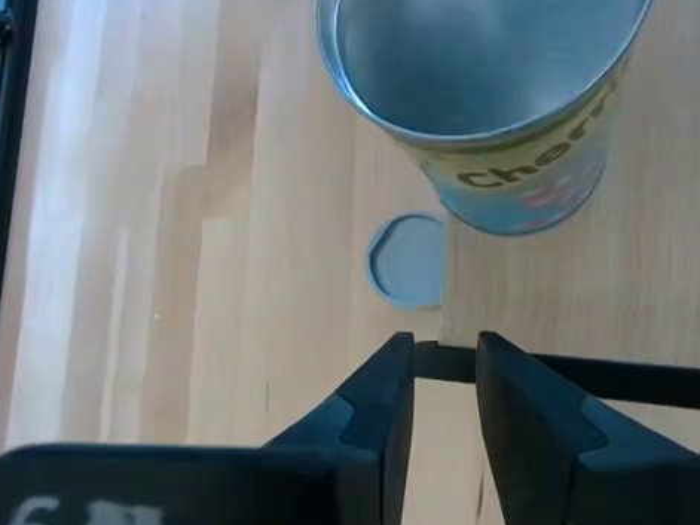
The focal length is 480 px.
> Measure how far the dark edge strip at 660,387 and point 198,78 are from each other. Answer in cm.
45.2 cm.
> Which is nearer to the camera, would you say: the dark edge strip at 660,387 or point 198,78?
The dark edge strip at 660,387.
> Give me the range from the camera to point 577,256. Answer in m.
0.167 m.
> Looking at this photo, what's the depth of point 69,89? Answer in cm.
52.9 cm.
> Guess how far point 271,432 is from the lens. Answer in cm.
37.4 cm.
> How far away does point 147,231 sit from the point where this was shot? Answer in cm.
45.5 cm.
